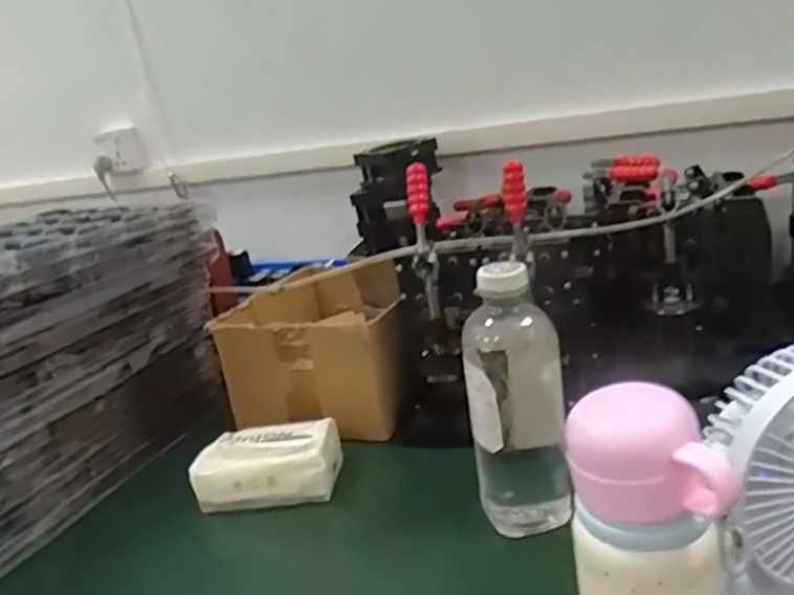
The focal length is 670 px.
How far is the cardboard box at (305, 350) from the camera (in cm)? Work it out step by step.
Edge pixels: (211, 333), (402, 333)
True span: about 26.2 cm
Span in pixels = 402 - 211 = 191 px
Depth = focal length * true span / span in pixels = 670 * 26.2 / 191 = 91.9 cm
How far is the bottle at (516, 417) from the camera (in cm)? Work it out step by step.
Edge pixels: (502, 261), (529, 535)
True span: about 23.7 cm
Span in pixels = sqrt((529 - 502)^2 + (535 - 261)^2) = 275 px
Depth = focal length * true span / span in pixels = 670 * 23.7 / 275 = 57.7 cm
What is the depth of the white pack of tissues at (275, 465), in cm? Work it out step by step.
Edge pixels: (188, 476), (343, 457)
True span: about 16.6 cm
Span in pixels = sqrt((343 - 188)^2 + (476 - 457)^2) = 156 px
Depth = focal length * true span / span in pixels = 670 * 16.6 / 156 = 71.3 cm
